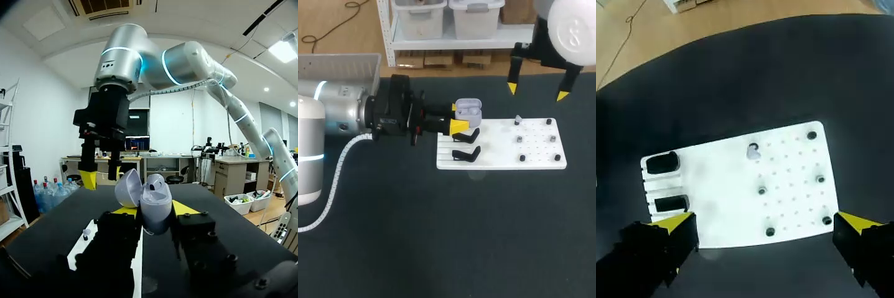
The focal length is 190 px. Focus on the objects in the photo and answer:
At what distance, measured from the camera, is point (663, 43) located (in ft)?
4.019

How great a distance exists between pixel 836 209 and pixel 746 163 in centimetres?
14.1

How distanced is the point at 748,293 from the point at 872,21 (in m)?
0.548

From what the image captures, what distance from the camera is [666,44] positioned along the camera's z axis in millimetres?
1219

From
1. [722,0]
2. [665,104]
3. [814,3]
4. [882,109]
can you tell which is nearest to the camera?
[882,109]

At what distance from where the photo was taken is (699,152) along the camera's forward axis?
0.275 m

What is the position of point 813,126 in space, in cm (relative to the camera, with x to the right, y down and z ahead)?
(9.2, -3.1, 24.5)

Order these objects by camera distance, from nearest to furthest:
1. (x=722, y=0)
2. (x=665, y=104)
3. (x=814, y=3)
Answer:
1. (x=665, y=104)
2. (x=814, y=3)
3. (x=722, y=0)

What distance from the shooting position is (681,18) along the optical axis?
121.5cm

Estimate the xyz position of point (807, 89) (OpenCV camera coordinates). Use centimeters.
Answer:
(8.8, -8.7, 25.7)

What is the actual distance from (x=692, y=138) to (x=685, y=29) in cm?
132.6

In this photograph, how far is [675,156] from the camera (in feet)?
0.857

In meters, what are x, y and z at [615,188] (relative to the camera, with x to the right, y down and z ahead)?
(-0.265, 0.078, 0.314)

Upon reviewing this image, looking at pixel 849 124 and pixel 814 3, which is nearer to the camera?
pixel 849 124

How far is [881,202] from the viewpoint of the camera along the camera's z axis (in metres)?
0.223

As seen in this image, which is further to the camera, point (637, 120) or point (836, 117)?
point (637, 120)

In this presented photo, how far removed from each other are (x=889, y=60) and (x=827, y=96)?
0.150 m

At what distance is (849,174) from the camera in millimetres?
237

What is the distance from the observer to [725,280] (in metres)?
0.262

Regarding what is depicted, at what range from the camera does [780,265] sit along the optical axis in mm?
247

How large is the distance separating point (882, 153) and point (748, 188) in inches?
8.08

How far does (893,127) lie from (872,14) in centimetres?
23.8
